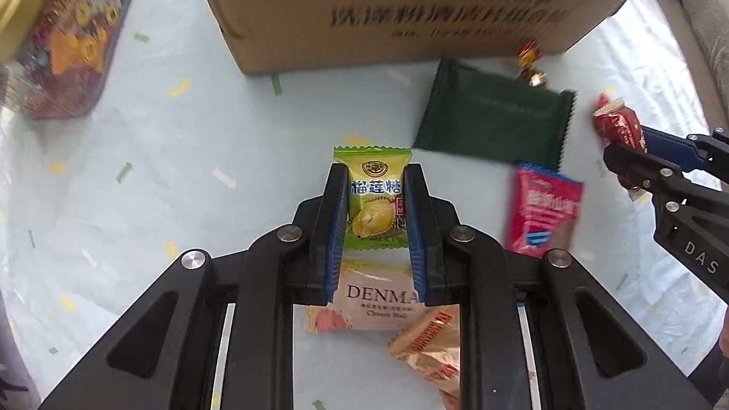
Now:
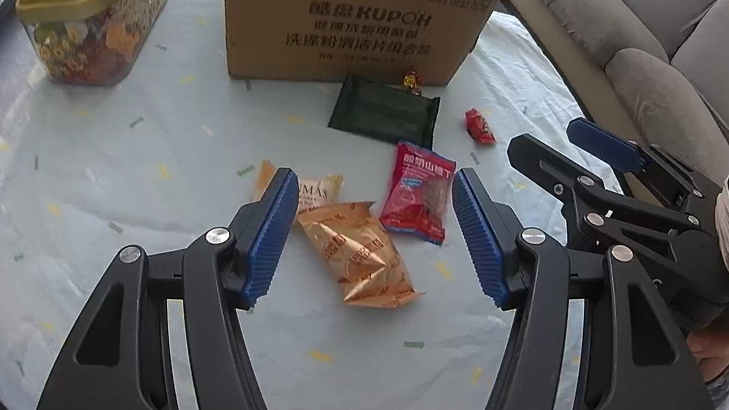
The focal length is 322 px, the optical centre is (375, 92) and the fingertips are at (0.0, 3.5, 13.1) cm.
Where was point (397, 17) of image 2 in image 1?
out of view
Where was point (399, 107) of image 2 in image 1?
[519, 109]
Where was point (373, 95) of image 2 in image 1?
[481, 94]
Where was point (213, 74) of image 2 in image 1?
[219, 71]
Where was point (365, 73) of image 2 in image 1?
[463, 54]
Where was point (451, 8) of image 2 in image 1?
out of view
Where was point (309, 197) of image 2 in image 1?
[400, 307]
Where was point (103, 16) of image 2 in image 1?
[40, 30]
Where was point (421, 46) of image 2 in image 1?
[555, 11]
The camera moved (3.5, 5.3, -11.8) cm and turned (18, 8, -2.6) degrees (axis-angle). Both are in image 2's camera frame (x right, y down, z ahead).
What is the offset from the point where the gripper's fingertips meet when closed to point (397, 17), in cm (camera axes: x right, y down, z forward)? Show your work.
Match in image 1: out of view, so can't triangulate
Depth by eye ≈ 25.8 cm
Right of the camera ≈ 1.9 cm
Down from the camera ≈ -6.1 cm
From the fingertips = (right, down, depth) - fingertips = (1.9, -6.1, 25.8) - (0.0, 3.5, 13.1) = (1.9, -9.6, 12.7) cm
Is that point where the fingertips would close? no
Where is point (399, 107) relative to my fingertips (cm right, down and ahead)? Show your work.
Match in image 1: (519, 109)
Lens distortion: small
Corrected for the turn = (519, 109) rotated by (-18, -8, 2.6) degrees = (472, 218)
Shift in y = 218 - 107 = 111 px
Pixels from centre = 218 - 92 = 126 px
Depth = (focal length × move down - pixels from centre × move ahead) / shift = (322 × 5.3 - 126 × (-11.8)) / 111 = (1706.6 - (-1486.8)) / 111 = 3193.4 / 111 = 28.8 cm
Right of the camera = (x - centre x) × depth / focal length = (399 - 375) × 28.8 / 322 = 2.1 cm
Down from the camera = (y - centre y) × depth / focal length = (107 - 92) × 28.8 / 322 = 1.3 cm
From the fingertips = (right, down, depth) - fingertips = (2.1, 1.3, 28.8) - (0.0, 3.5, 13.1) = (2.1, -2.2, 15.7) cm
Is that point where the fingertips would close? no
